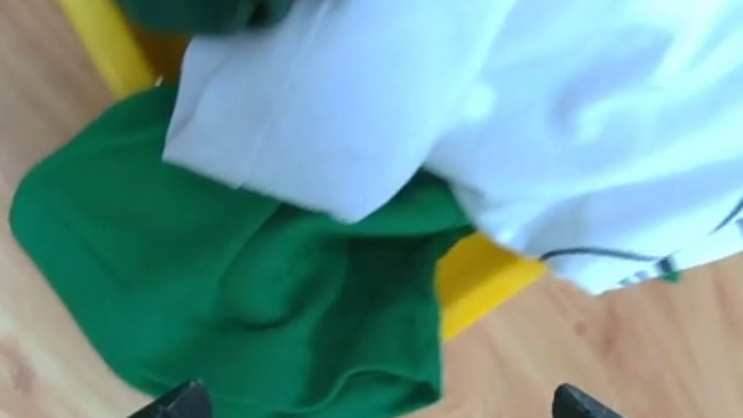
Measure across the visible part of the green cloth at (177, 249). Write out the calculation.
Real span ≈ 13.4 cm
Opposite edges: (15, 194), (439, 338)
Apparent span = √((439 − 15)² + (338 − 194)²) = 448 px
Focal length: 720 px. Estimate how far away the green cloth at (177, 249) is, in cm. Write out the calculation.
Depth = focal length × real span ÷ apparent span = 720 × 13.4 ÷ 448 = 21.5 cm
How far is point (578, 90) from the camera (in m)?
0.189
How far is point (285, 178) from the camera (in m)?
0.180
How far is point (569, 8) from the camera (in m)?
0.174
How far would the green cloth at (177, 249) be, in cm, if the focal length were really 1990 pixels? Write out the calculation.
Depth = focal length × real span ÷ apparent span = 1990 × 13.4 ÷ 448 = 59.5 cm
